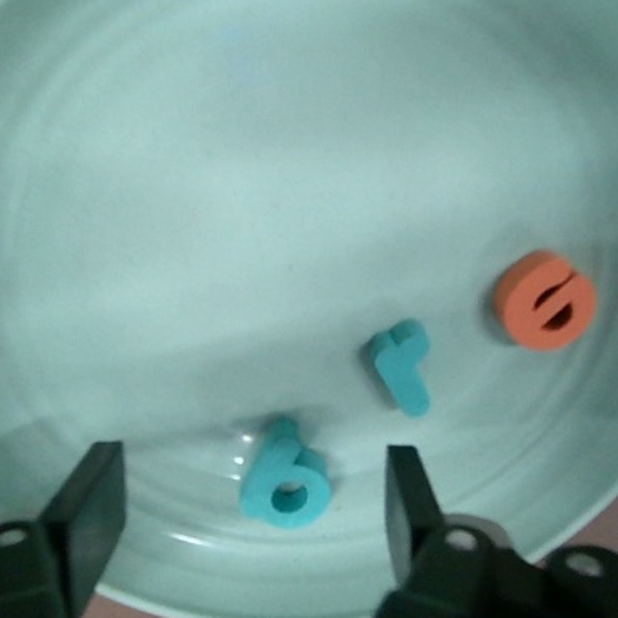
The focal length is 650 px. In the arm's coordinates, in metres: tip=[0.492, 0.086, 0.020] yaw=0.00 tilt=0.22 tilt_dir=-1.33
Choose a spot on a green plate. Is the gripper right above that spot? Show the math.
Green plate: pixel (258, 119)
Where the gripper would land: (258, 420)
Offset right in the image ~ 0.002 m
Offset up in the image ~ 0.086 m
Image right, in the arm's axes = (cos(yaw), sin(yaw)) = (cos(0.00), sin(0.00)) = (1.000, 0.000)
Image up, in the arm's axes = (-sin(yaw), cos(yaw)) = (0.000, 1.000)
Move = offset right * image right + offset up * image up = 0.002 * (1.000, 0.000) + 0.086 * (0.000, 1.000) = (0.002, 0.086) m
New position = tip + move = (0.492, 0.086) + (0.002, 0.086) = (0.494, 0.172) m
Length of the move = sqrt(0.002**2 + 0.086**2) = 0.086 m
Lined up (within 0.02 m)? 0.086 >= 0.02, so no
